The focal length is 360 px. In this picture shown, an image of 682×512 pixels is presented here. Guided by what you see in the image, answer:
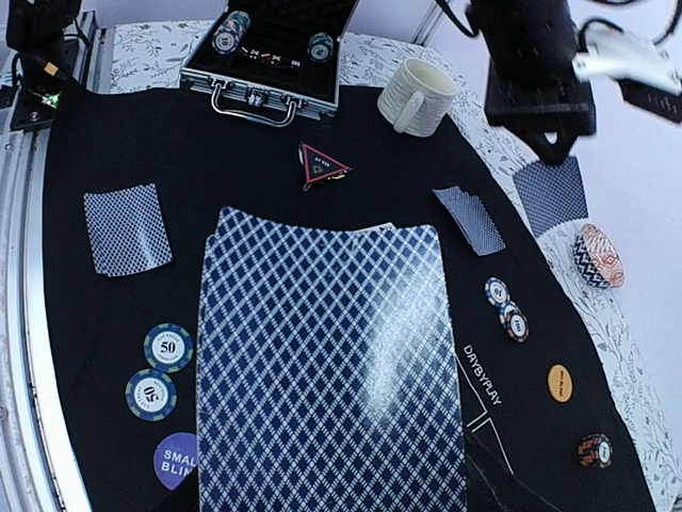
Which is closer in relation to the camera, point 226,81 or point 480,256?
point 226,81

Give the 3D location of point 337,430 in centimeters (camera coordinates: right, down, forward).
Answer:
(-0.1, 3.6, 6.8)

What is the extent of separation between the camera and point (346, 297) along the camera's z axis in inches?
3.34

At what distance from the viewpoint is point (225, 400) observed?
2.50 inches

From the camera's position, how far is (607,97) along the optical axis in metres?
0.473

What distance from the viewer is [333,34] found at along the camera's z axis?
527 mm

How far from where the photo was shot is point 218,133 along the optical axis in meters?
0.377

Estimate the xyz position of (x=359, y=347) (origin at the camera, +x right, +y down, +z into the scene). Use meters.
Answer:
(0.004, 0.021, 0.079)

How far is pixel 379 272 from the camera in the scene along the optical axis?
9.0cm

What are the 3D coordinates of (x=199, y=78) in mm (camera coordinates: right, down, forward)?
(-174, -214, 383)

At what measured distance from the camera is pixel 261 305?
0.248ft

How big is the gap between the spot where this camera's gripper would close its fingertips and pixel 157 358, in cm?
20.8

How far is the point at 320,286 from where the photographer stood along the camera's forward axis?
0.275 feet

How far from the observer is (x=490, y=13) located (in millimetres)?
148

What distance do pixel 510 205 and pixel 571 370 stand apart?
0.863ft

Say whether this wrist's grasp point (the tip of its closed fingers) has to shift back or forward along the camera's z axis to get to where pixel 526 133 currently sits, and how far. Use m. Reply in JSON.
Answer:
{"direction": "forward", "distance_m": 0.091}

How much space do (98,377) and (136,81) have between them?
1.183 ft

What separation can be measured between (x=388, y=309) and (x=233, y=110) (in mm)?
385

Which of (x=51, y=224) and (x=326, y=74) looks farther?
(x=326, y=74)

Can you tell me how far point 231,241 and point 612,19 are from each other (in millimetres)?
722

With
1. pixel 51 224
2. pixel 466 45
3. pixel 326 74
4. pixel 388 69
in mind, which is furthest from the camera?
pixel 466 45

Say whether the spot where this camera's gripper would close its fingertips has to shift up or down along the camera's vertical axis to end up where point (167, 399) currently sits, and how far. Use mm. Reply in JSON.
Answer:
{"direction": "down", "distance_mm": 55}

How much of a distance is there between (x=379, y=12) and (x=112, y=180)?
0.674 meters

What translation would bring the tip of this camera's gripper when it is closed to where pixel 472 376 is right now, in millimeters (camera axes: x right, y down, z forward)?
(131, 72, 246)

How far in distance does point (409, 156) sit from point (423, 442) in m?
0.452

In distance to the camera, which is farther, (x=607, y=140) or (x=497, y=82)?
(x=607, y=140)

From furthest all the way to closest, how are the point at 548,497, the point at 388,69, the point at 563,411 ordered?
the point at 388,69 → the point at 563,411 → the point at 548,497
